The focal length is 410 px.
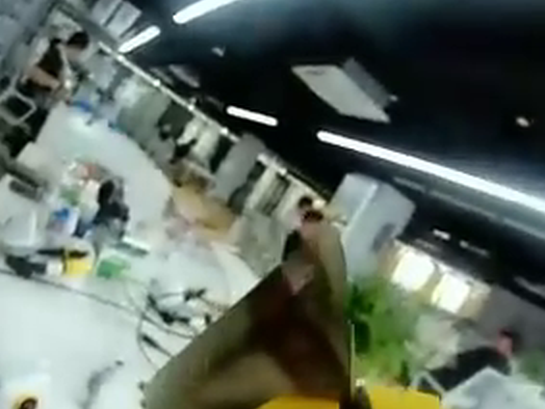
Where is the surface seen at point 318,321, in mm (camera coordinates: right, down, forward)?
(13, 34, 115)

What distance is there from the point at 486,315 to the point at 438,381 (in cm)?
251.8

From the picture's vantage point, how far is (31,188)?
1026 mm

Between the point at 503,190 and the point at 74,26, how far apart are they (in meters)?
6.027

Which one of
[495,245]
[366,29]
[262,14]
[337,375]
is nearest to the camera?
[337,375]

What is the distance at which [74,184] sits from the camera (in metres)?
0.930

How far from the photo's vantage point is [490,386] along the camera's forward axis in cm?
234.6

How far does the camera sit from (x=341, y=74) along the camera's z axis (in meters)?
3.735

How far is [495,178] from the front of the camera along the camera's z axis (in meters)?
3.908

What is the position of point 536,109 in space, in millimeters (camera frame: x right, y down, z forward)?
(2016, -757, 2630)

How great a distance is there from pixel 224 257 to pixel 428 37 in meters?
2.306

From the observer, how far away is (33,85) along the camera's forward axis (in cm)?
323.6

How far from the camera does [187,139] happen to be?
572.0cm

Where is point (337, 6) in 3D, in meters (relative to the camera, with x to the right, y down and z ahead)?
(0.503, -1.680, 3.158)

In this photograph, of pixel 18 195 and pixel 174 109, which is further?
pixel 174 109

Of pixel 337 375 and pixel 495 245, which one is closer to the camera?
pixel 337 375

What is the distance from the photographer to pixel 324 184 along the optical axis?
5.785 m

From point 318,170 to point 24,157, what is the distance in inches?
191.57

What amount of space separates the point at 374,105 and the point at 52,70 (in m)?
3.222

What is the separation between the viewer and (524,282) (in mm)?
4441

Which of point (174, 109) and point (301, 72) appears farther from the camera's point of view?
point (174, 109)

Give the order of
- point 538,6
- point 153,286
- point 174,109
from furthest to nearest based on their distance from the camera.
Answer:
point 174,109 > point 538,6 > point 153,286

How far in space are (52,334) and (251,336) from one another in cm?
58.5
